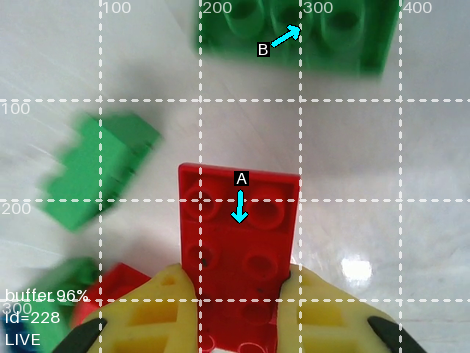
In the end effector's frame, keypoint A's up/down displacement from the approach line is 1.1 inches up.
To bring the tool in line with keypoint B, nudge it right.
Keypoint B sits 3.6 inches from the camera.
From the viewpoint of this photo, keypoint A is 3.1 inches away.
